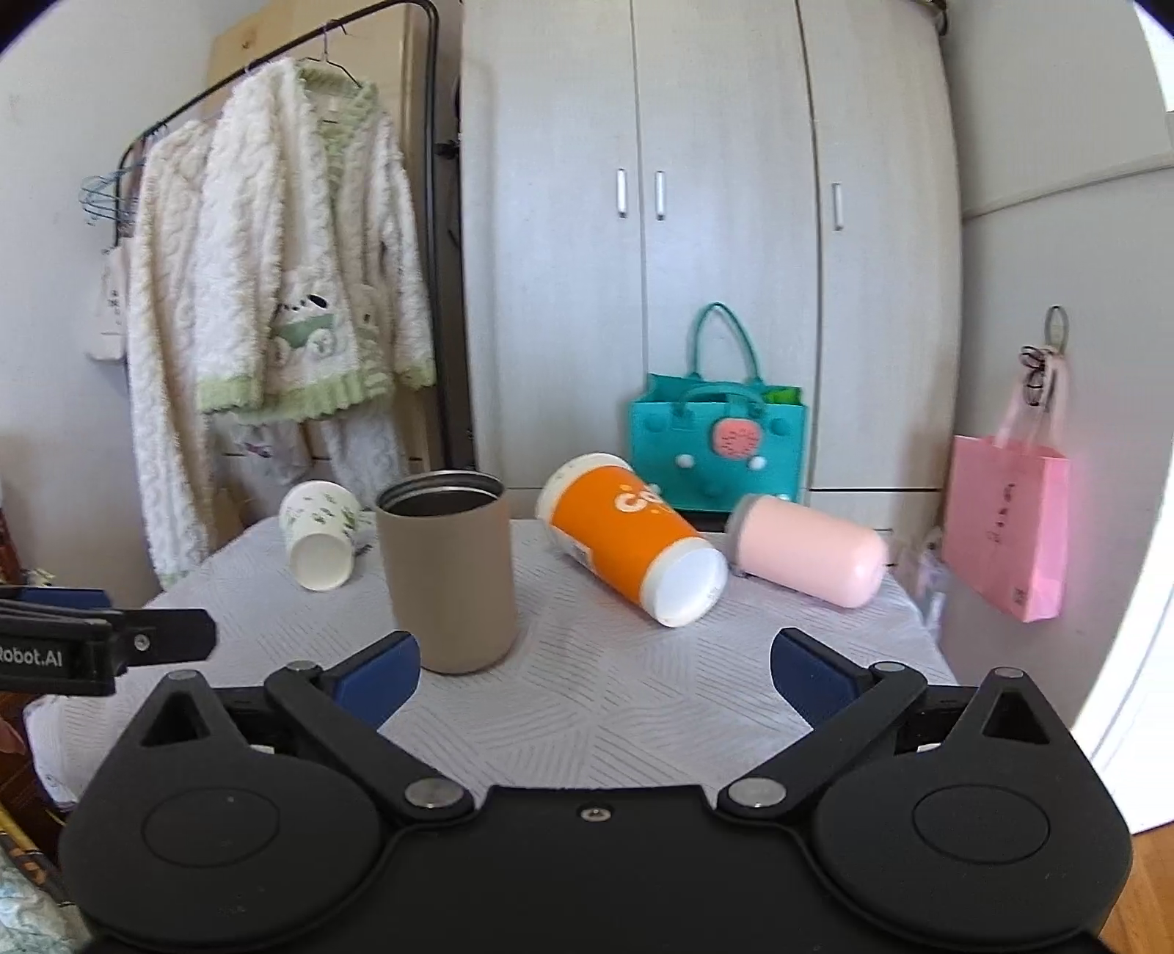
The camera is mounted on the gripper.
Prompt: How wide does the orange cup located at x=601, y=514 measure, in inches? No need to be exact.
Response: Approximately 3 inches.

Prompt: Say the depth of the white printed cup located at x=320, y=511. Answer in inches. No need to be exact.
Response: Approximately 16 inches.

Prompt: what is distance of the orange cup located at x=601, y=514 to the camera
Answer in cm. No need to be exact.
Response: Approximately 38 centimetres.

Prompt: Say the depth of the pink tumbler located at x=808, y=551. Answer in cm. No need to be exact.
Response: Approximately 36 centimetres.

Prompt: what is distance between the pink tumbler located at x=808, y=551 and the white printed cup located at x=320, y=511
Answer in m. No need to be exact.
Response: Approximately 0.37 metres.

